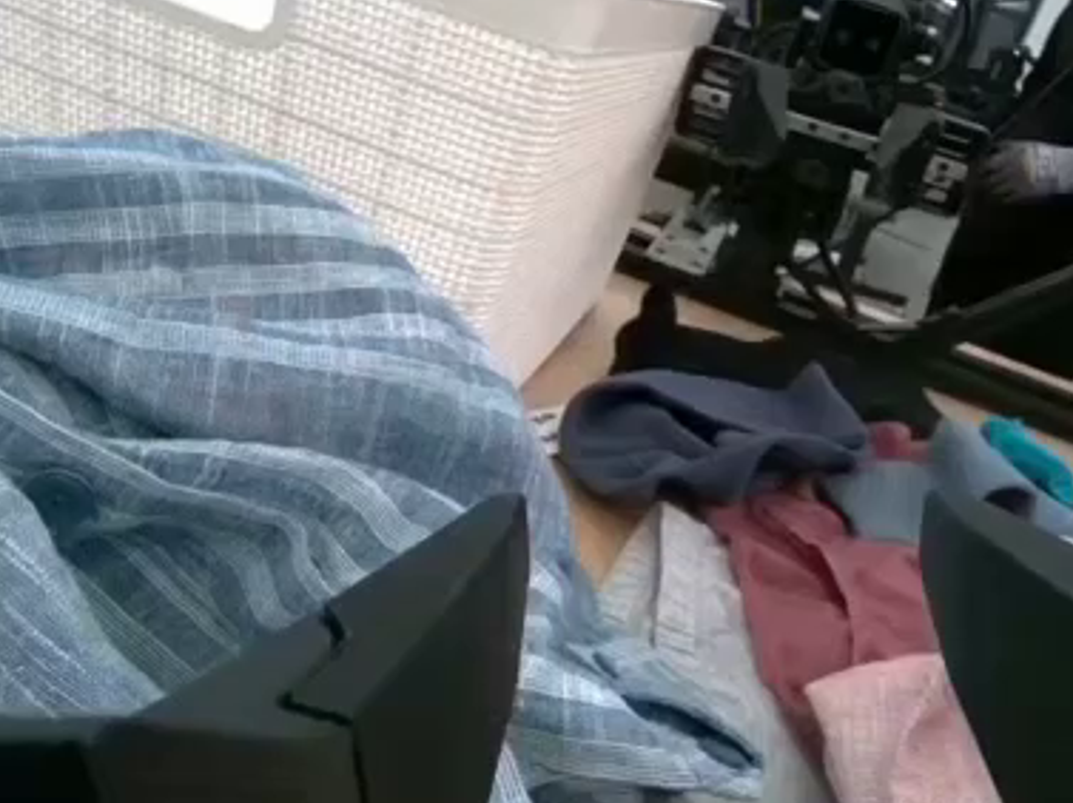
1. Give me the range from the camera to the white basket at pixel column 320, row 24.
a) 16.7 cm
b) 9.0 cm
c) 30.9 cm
c
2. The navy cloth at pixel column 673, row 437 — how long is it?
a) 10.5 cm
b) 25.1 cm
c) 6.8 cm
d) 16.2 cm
d
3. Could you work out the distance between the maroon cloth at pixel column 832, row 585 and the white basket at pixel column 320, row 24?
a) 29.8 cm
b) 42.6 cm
a
